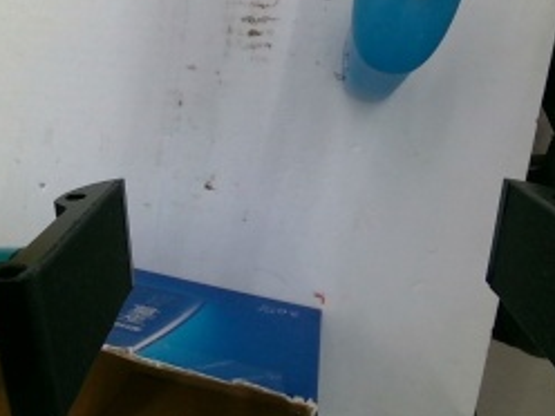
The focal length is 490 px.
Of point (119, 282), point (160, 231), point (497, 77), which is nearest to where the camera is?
point (119, 282)

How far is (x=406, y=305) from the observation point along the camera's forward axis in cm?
41.8

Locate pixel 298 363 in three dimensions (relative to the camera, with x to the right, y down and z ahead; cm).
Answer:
(1.3, 9.6, 30.3)

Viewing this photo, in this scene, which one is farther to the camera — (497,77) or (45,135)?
(45,135)

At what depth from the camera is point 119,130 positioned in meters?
0.43

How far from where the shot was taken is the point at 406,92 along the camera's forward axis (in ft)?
1.31

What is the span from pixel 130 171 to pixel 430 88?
10.47 inches

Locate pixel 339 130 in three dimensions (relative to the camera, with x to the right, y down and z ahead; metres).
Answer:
(0.051, -0.065, 0.408)

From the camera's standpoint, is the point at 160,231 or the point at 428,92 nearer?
the point at 428,92

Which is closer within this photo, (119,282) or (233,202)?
(119,282)

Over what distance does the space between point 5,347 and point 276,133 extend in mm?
355

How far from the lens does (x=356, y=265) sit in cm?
41.8

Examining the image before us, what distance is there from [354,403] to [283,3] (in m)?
0.35

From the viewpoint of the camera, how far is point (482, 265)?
409 millimetres

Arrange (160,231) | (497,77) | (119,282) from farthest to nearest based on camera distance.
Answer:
(160,231)
(497,77)
(119,282)

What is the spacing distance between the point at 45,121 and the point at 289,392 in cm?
32.6

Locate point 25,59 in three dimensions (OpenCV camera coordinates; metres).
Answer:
(-0.227, -0.134, 0.428)

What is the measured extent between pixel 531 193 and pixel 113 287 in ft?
0.27

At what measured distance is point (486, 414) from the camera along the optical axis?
86.6 cm

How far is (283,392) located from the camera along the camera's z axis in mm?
262

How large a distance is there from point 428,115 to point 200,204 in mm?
207

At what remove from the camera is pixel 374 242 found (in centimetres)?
41.5

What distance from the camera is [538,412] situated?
2.886 ft
